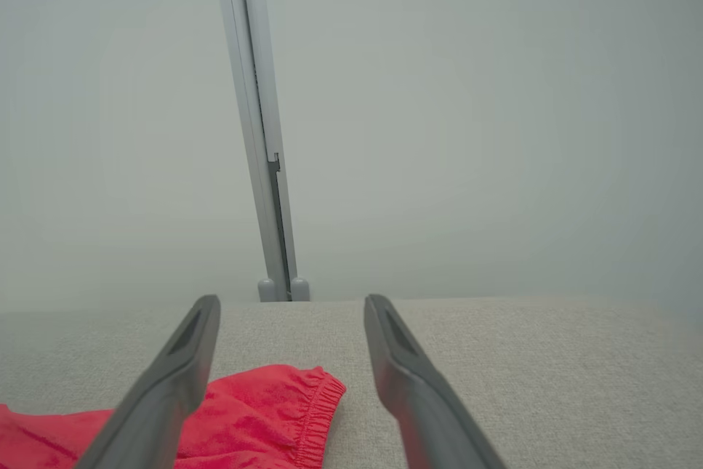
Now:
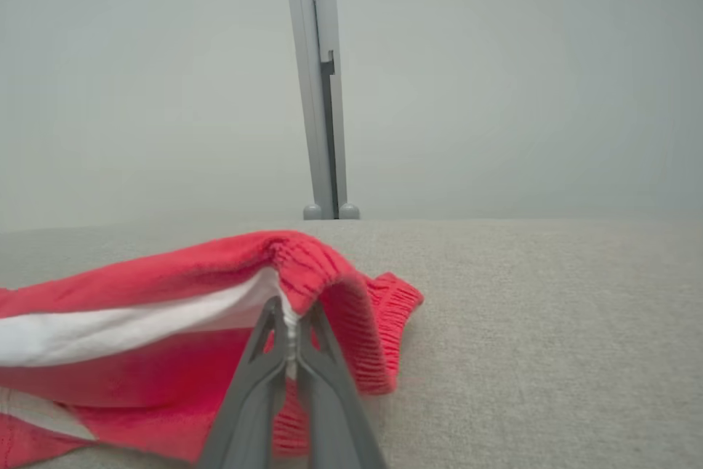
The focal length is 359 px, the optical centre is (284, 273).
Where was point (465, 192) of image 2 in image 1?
[399, 267]
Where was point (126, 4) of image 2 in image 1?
[94, 108]
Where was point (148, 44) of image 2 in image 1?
[113, 141]
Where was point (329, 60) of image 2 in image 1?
[275, 160]
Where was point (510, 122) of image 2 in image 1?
[429, 211]
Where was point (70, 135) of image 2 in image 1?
[32, 217]
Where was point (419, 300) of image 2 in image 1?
[343, 391]
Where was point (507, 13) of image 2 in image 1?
[417, 128]
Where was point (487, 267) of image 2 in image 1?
hidden
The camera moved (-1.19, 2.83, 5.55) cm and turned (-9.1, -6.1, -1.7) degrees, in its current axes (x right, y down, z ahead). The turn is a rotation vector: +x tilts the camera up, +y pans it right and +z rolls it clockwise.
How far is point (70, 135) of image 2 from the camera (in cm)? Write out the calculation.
Match in image 1: (32, 217)
Lens distortion: small
Corrected for the turn = (32, 217) rotated by (9.1, 6.1, 1.7) degrees = (80, 156)
Parallax in y = 156 - 135 = 21 px
Pixels from centre = 156 - 273 = -117 px
Depth = (focal length * move down - pixels from centre * move ahead) / parallax = (359 * 2.83 - (-117) * 5.55) / 21 = (1015.97 - (-649.35)) / 21 = 1665.32 / 21 = 79.3 cm
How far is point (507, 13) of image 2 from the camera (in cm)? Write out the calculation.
Match in image 1: (417, 128)
Lens distortion: too large to triangulate
Depth: about 47.9 cm
